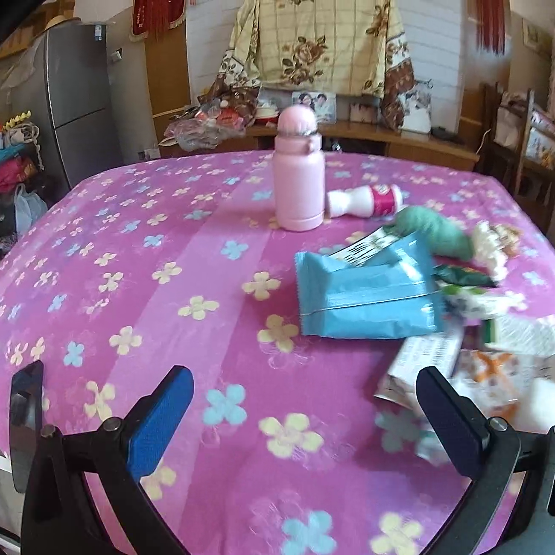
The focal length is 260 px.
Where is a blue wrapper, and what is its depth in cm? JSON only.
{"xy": [368, 295], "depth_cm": 20.4}
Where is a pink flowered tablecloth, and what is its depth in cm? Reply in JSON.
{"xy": [167, 273], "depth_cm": 29.7}
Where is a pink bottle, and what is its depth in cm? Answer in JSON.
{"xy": [298, 179], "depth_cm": 29.9}
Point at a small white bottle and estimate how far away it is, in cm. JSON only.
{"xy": [368, 201], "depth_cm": 35.1}
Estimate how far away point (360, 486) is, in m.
0.141
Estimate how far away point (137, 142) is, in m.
1.485
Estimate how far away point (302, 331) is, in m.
0.227
